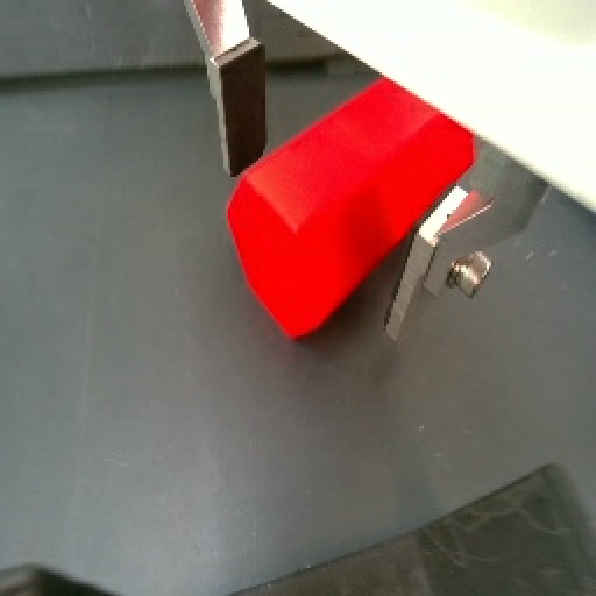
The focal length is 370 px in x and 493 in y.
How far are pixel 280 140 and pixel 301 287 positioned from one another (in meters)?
0.10

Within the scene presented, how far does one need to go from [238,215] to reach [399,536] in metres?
0.09

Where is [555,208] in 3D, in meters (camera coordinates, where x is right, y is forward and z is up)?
(0.136, 0.185, 0.035)

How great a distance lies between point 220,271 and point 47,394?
0.232 feet

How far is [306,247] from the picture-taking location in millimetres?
109

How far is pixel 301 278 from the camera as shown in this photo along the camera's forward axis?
0.375 ft

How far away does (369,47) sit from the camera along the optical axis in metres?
0.08

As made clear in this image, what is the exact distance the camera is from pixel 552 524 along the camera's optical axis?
0.08 m

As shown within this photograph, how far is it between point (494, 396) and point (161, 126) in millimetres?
187

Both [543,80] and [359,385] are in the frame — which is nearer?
[543,80]

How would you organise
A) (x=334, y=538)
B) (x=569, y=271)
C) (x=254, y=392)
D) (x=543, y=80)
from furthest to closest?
(x=569, y=271), (x=254, y=392), (x=334, y=538), (x=543, y=80)

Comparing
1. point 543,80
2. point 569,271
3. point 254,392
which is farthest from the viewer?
point 569,271

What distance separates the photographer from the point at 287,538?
0.360ft

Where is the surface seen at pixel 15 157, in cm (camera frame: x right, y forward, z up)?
(-13.9, 18.1, 5.4)

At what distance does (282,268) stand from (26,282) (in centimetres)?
10.9

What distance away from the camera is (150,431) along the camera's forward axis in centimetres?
12.2

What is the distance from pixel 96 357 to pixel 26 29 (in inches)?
6.26

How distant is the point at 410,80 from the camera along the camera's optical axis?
0.08 metres

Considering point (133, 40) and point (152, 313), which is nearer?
point (152, 313)

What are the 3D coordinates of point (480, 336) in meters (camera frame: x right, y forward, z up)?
(0.077, 0.147, -0.011)

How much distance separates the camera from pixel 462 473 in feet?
0.40

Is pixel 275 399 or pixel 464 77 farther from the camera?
pixel 275 399

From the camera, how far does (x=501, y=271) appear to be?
16.4 centimetres
